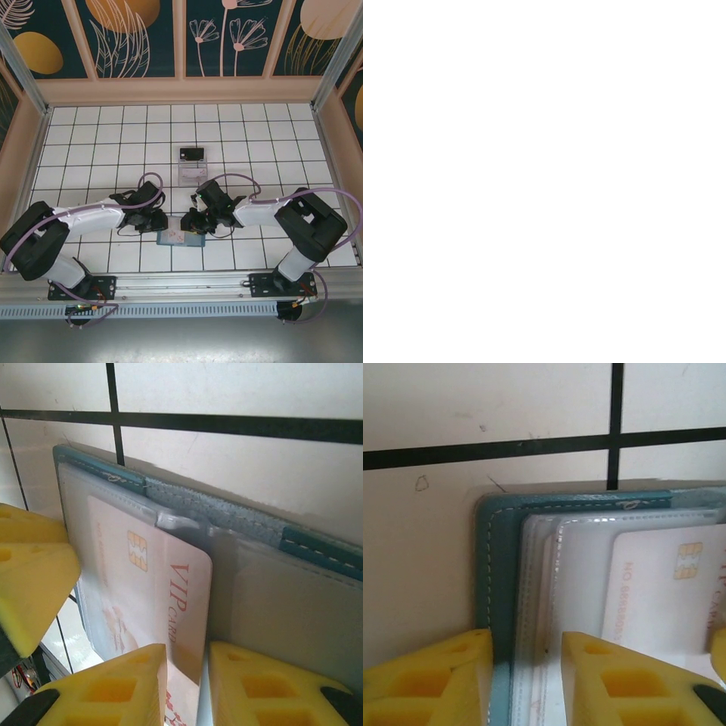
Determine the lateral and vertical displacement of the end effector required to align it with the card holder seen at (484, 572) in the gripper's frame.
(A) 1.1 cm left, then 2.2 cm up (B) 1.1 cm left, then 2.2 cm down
A

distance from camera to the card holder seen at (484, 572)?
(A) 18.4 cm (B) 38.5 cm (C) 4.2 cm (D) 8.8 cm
D

